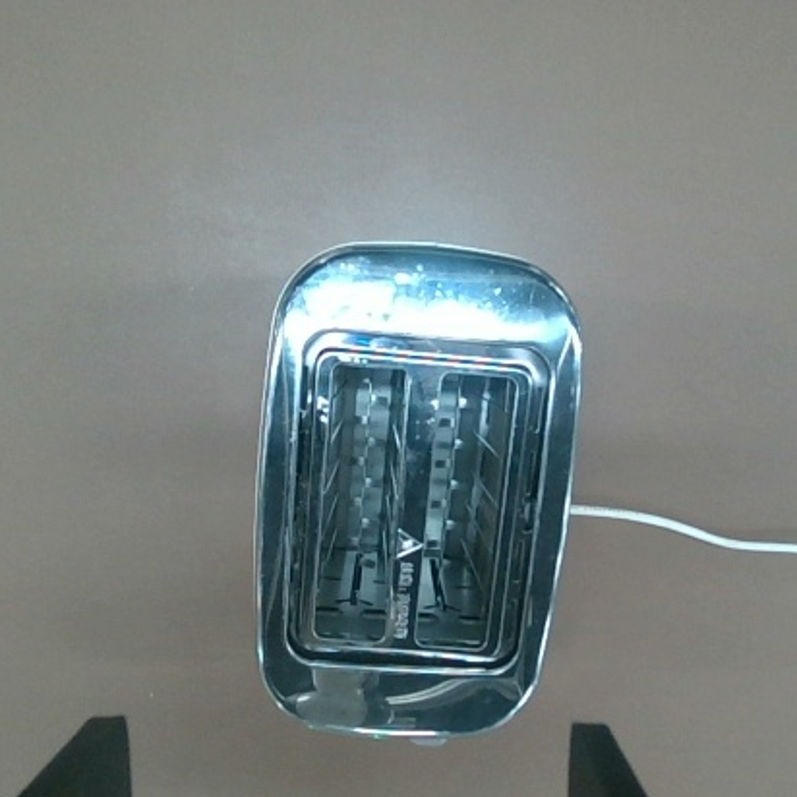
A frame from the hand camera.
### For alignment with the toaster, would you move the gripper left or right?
Right

